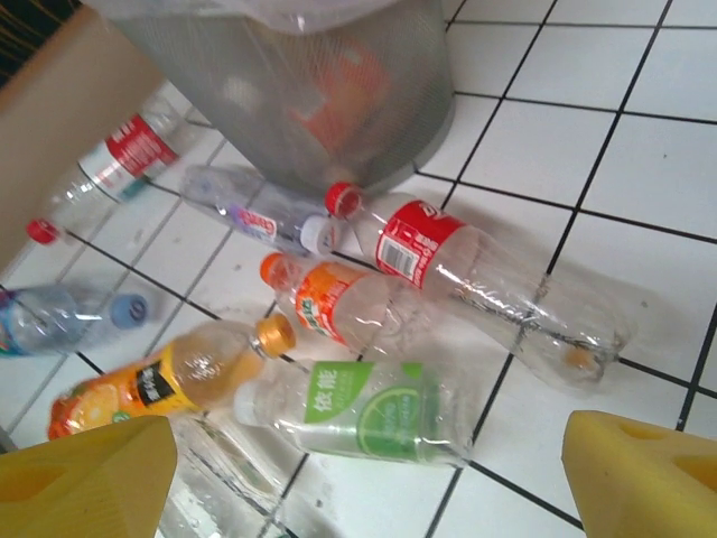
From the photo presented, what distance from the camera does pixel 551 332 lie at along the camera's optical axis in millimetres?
296

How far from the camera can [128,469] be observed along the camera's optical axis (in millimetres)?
76

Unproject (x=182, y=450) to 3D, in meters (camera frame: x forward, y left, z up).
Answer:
(0.356, 0.143, -0.143)

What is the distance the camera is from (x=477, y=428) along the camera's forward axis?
0.945 ft

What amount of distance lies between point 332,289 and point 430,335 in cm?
8.2

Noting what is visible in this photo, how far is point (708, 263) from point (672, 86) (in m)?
0.161

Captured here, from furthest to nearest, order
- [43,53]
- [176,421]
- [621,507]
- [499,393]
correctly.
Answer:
1. [43,53]
2. [176,421]
3. [499,393]
4. [621,507]

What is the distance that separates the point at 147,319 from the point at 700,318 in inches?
17.90

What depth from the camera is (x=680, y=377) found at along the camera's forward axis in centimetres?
26.1

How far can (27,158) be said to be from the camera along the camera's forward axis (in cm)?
61.1

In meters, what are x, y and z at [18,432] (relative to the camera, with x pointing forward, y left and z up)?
(0.431, 0.334, -0.156)

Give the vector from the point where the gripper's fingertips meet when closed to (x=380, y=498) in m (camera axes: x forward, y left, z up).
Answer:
(0.195, -0.012, -0.113)

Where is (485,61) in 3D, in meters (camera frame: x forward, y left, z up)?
(0.439, -0.127, 0.212)

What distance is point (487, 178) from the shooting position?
0.374m

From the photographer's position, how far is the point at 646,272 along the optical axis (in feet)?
0.965

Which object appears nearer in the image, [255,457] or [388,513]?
[388,513]

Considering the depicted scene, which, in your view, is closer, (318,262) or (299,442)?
(299,442)

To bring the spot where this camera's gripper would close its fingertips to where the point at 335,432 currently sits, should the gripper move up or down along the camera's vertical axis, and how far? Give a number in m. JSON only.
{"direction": "down", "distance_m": 0.061}

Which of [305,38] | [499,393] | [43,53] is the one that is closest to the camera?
[305,38]

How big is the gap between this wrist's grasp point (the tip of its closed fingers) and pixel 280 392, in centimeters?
21.1

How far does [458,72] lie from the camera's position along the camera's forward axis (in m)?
0.445

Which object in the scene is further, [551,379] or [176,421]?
[176,421]

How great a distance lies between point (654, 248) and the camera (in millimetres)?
300

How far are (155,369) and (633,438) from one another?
0.321 m

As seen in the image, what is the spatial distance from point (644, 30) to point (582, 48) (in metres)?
0.050

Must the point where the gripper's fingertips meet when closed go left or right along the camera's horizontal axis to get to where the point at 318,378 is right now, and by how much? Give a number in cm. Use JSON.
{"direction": "left", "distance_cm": 2.7}

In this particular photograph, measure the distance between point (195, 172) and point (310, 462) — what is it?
12.51 inches
